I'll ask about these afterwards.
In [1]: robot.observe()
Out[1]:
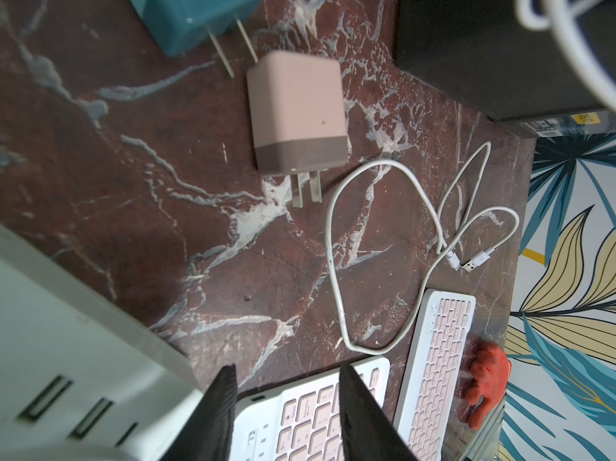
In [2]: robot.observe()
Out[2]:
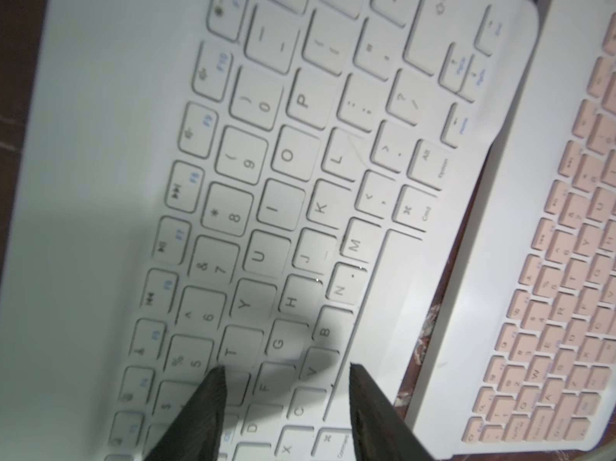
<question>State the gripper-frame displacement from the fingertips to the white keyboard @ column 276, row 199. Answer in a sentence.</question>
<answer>The move that takes the tool tip to the white keyboard @ column 276, row 199, in its own frame, is 3mm left, 58mm up and 16mm forward.</answer>
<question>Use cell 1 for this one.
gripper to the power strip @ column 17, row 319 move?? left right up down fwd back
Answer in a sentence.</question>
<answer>The three-part move needed to put the fingertips on the power strip @ column 17, row 319 is 69mm left, 39mm up and 13mm back.</answer>
